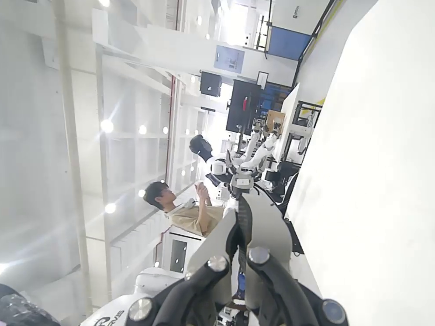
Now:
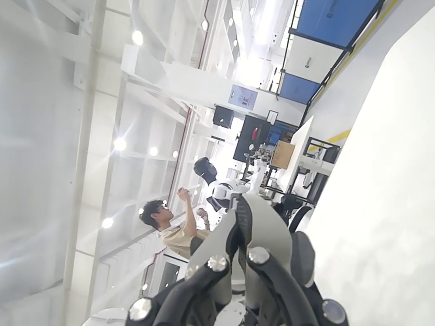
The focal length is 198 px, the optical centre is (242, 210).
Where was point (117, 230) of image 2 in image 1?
[121, 214]
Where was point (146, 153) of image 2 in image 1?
[135, 133]
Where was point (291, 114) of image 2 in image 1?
[283, 74]
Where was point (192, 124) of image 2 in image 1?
[178, 94]
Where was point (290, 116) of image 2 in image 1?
[281, 76]
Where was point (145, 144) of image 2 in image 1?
[133, 122]
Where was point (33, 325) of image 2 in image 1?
[63, 304]
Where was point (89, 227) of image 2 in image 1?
[94, 214]
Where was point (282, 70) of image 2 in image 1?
[268, 23]
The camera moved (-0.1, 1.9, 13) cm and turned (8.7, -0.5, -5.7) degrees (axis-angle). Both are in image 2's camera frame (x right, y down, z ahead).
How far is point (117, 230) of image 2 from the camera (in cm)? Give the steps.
Same point in image 1: (121, 214)
Lens distortion: small
Without the rotation = (121, 214) rotated by (-8.7, 0.5, 5.7) degrees = (121, 232)
Shift in x = 121 − 117 = 4 px, too small to triangulate
Depth by eye ≈ 415.0 cm
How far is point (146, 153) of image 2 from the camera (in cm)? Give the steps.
Same point in image 1: (135, 133)
Lens distortion: small
Without the rotation = (135, 133) rotated by (-8.7, 0.5, 5.7) degrees = (149, 157)
Shift in y = 157 − 153 = 4 px, too small to triangulate
Depth by eye ≈ 433.3 cm
